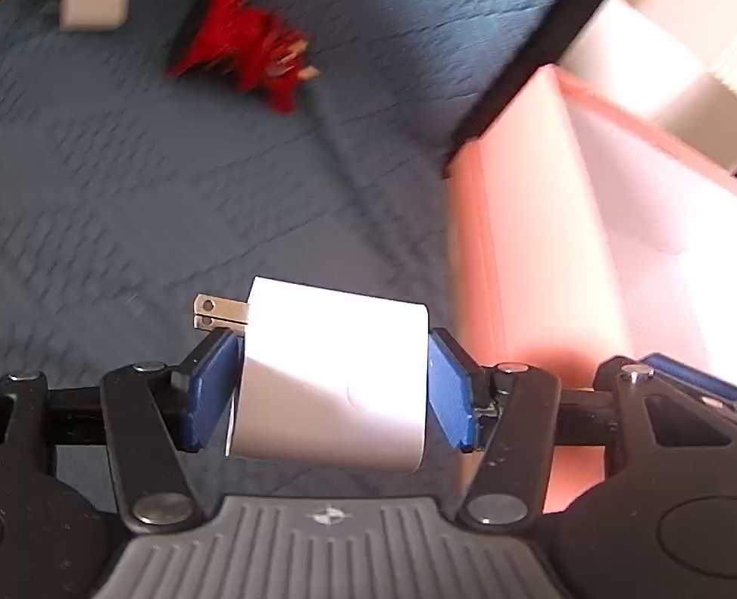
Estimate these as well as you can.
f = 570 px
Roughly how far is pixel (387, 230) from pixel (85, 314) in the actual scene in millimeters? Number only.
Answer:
191
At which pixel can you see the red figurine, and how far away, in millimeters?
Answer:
(250, 48), 317 mm
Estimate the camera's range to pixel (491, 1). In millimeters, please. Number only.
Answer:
321
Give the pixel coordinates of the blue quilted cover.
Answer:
(45, 226)
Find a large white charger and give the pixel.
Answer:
(333, 385)
